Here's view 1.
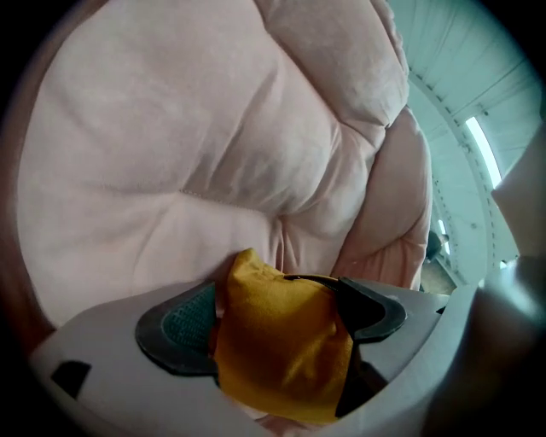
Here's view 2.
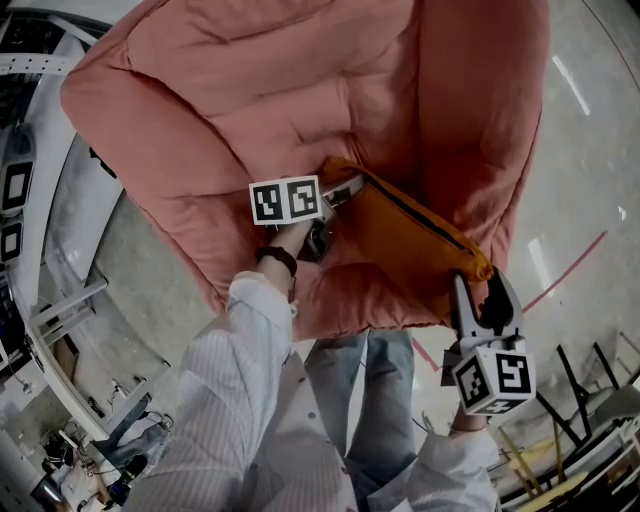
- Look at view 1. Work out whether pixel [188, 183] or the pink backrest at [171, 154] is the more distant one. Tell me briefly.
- pixel [188, 183]
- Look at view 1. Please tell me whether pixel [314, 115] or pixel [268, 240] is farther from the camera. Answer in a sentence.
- My answer is pixel [268, 240].
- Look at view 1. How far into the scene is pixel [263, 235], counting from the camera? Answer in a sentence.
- The depth is 136 millimetres.
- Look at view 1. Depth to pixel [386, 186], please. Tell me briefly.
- Estimated at 179 millimetres.
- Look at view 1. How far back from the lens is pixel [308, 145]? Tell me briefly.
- 101 millimetres.
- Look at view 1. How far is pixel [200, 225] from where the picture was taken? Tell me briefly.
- About 90 millimetres from the camera.
